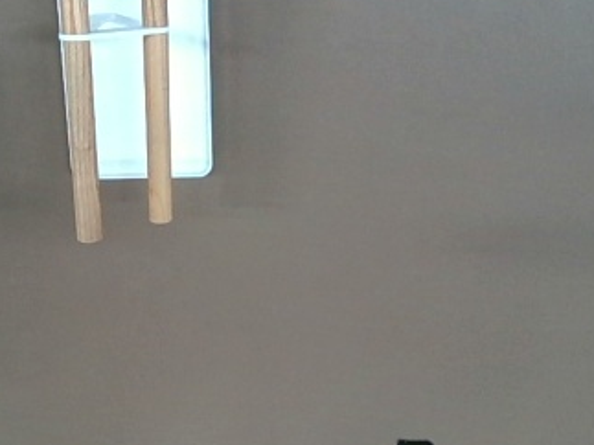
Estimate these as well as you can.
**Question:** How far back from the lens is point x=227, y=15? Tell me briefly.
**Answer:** It's about 500 mm away.

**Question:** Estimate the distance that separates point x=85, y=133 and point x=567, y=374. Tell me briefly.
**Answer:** Roughly 464 mm.

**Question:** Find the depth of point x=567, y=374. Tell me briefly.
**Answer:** About 637 mm.

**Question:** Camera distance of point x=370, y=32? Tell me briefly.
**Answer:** It's 517 mm away.

